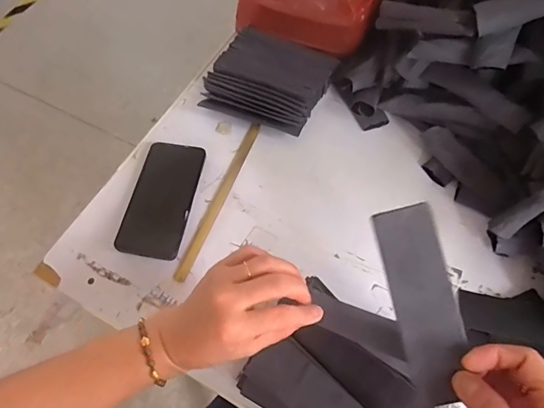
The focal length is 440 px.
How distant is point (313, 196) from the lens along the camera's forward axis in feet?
1.905

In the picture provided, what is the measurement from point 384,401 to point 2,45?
7.076 feet

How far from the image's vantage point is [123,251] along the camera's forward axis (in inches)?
20.63

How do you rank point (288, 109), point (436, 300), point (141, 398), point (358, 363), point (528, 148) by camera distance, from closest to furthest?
point (436, 300)
point (358, 363)
point (528, 148)
point (288, 109)
point (141, 398)

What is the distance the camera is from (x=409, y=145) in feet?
2.015

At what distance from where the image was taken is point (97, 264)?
0.525 m

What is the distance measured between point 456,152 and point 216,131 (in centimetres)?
32.1

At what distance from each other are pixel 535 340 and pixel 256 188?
1.164 ft

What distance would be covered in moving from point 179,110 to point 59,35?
64.49 inches

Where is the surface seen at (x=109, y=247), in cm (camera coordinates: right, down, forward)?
(-19.8, 5.3, 52.6)

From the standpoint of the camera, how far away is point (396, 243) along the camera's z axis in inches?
13.34

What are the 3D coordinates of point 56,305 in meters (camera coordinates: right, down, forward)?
(-0.645, 0.303, 1.282)

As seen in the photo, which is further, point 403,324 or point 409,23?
point 409,23

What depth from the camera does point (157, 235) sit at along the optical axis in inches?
20.69

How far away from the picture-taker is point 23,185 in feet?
4.821

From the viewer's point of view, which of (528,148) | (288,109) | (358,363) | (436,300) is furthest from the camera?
(288,109)

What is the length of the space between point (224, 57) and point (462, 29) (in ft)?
1.037

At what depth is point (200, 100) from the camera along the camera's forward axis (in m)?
0.642

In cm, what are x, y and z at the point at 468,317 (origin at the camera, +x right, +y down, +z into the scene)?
(21.8, 12.7, 50.0)

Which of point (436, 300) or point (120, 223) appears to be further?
point (120, 223)

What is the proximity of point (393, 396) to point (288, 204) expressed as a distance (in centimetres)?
25.8

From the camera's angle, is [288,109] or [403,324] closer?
[403,324]

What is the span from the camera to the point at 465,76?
552 mm
